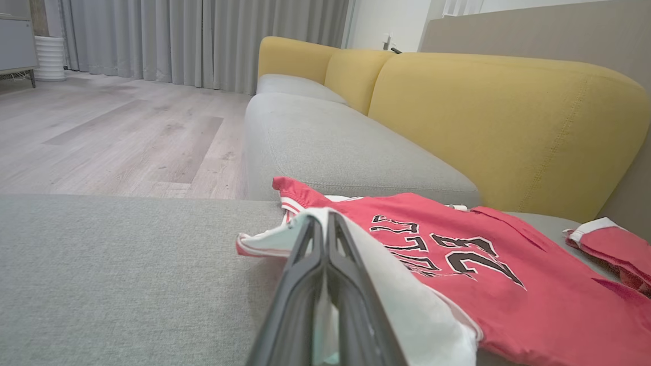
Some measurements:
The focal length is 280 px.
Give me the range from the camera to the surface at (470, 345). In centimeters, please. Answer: 14.4
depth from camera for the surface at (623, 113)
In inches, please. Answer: 24.0
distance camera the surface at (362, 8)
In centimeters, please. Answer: 277.9
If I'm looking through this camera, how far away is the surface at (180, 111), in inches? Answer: 83.4
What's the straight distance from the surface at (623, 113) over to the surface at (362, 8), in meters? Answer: 2.675
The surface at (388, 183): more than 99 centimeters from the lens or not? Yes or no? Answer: No.
